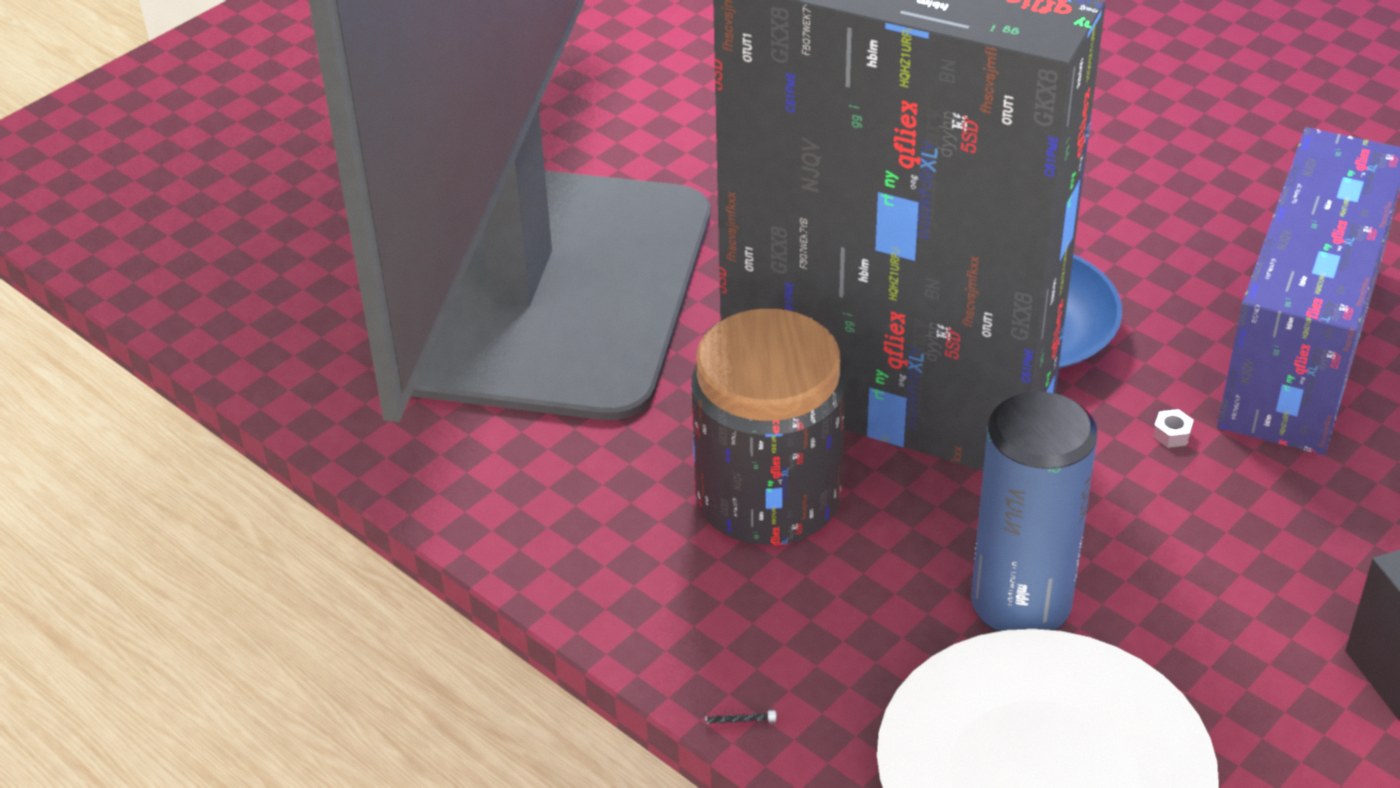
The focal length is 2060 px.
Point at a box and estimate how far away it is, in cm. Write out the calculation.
Location: (908, 194)
Edge pixels: (718, 235), (1075, 235)
Apparent size = 1075 - 718 = 357 px
Physical size ~ 19.4 cm
Distance from the camera = focal length * physical size / apparent size = 2060 * 19.4 / 357 = 111.9 cm
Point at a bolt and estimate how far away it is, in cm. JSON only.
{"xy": [743, 718], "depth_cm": 103.8}
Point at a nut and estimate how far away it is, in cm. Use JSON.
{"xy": [1173, 422], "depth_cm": 118.7}
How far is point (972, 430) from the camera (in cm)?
115.0
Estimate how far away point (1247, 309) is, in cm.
112.5
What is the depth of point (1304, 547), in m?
1.12
